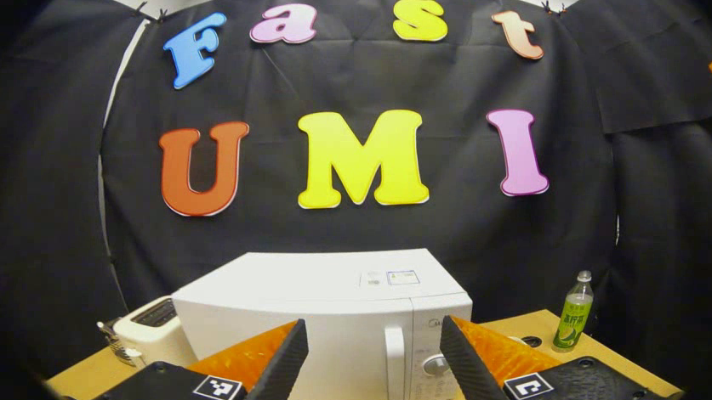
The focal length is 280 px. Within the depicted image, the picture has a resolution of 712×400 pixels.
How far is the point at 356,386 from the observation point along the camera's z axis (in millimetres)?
285

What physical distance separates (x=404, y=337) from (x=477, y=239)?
19.02 inches

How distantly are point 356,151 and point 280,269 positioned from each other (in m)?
0.41

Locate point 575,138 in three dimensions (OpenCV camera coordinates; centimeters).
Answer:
(68.8, -23.4, 63.5)

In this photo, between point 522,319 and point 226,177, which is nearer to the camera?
point 522,319

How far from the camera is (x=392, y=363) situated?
264 mm

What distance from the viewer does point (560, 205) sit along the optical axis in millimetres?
642

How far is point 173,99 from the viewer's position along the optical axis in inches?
26.60

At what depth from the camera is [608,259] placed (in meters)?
0.58

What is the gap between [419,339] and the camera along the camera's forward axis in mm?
266

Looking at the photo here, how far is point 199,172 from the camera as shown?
674 millimetres

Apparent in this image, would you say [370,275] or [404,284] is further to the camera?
[370,275]

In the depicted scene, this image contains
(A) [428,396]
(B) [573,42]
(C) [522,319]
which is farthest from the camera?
(B) [573,42]

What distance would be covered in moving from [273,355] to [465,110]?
2.579 ft

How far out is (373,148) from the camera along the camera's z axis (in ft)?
2.29

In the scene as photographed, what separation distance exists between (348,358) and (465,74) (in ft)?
2.79

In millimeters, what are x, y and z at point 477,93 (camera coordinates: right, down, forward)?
(353, -364, 694)

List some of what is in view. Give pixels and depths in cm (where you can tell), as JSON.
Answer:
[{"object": "green bottle", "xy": [573, 312], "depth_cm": 32.8}, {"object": "dial", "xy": [436, 365], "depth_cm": 26.7}, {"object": "white microwave", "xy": [338, 321], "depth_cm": 27.2}, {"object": "white toaster", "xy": [147, 325]}]
